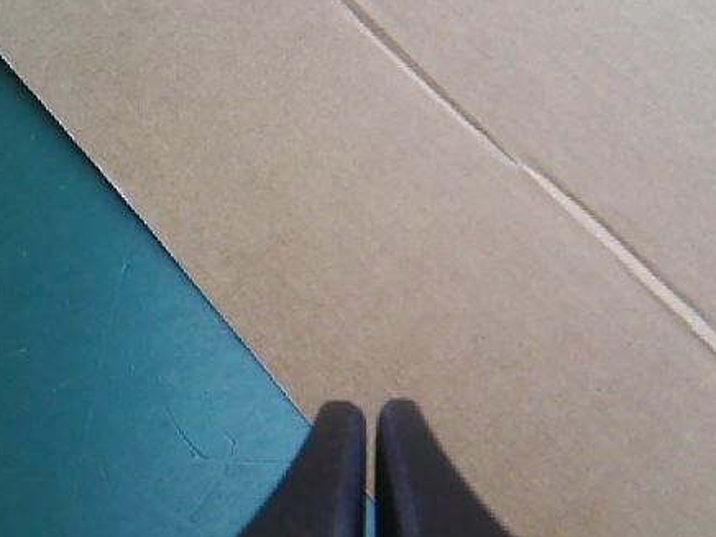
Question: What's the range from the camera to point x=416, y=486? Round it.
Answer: 4 in

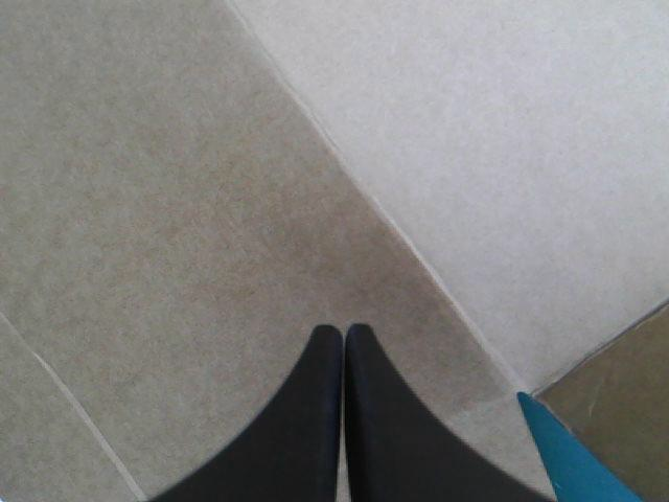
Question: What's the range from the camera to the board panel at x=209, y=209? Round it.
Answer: 7 in

